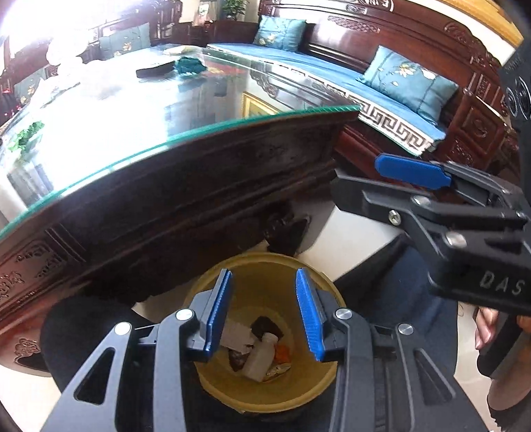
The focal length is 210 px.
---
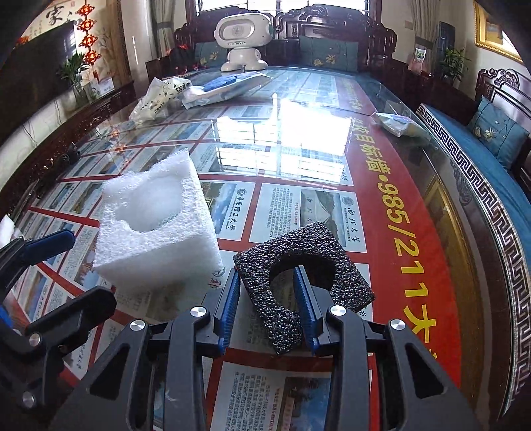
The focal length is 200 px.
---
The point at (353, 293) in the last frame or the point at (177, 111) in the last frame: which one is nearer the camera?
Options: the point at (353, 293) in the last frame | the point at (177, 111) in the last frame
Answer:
the point at (353, 293) in the last frame
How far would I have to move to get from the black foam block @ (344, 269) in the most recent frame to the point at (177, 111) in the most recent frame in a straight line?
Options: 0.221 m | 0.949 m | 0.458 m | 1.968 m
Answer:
0.458 m
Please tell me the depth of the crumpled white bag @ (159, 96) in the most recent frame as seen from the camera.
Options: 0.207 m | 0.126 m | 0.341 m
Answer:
0.341 m
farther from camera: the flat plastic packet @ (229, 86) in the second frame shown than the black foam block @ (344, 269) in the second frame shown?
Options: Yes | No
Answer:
Yes
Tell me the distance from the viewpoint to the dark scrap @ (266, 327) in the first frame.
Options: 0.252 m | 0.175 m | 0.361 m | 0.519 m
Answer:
0.519 m
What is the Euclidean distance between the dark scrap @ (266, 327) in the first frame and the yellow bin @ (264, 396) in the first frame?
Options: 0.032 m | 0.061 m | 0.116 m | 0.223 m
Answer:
0.223 m
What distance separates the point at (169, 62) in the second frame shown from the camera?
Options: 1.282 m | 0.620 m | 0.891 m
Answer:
1.282 m
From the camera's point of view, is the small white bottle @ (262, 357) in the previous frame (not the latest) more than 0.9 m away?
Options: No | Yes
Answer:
No
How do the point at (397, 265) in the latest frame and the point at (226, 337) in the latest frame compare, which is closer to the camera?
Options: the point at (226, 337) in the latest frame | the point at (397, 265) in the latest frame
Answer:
the point at (226, 337) in the latest frame
